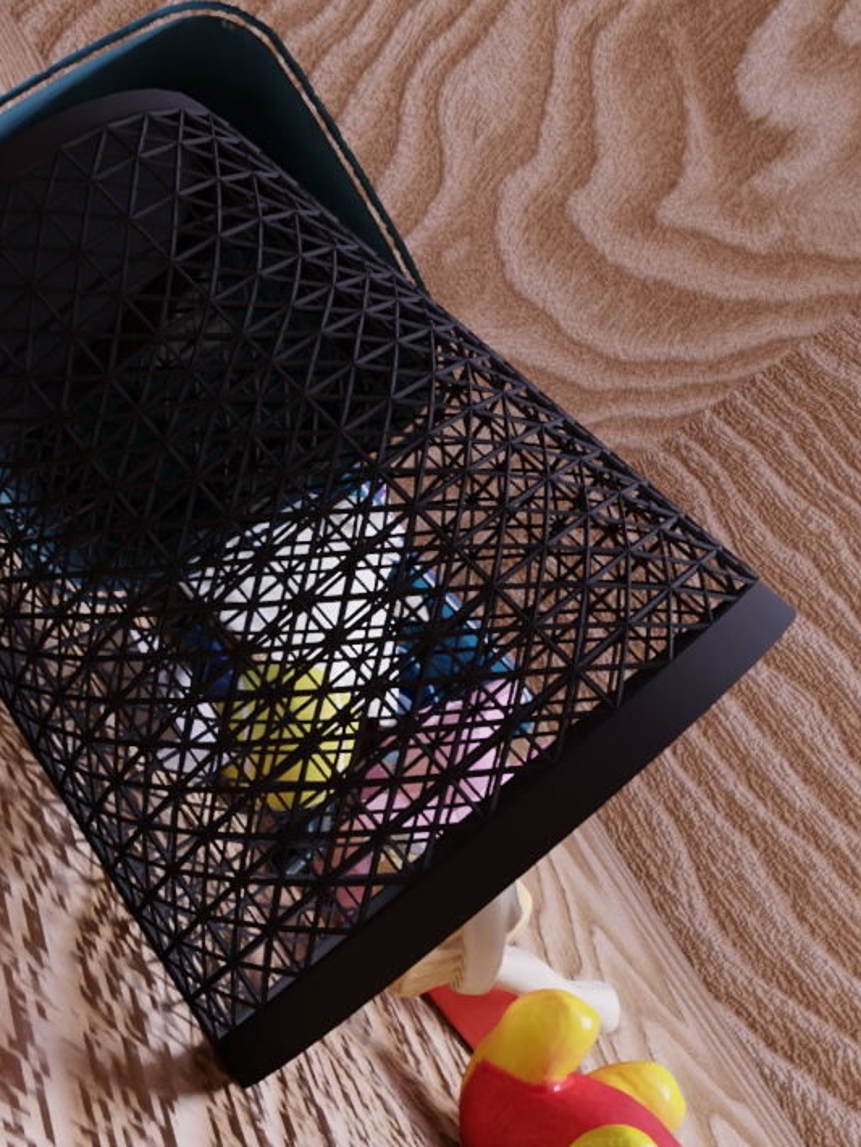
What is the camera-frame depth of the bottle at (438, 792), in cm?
82.8
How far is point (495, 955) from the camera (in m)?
0.648
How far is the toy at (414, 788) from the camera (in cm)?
71.9
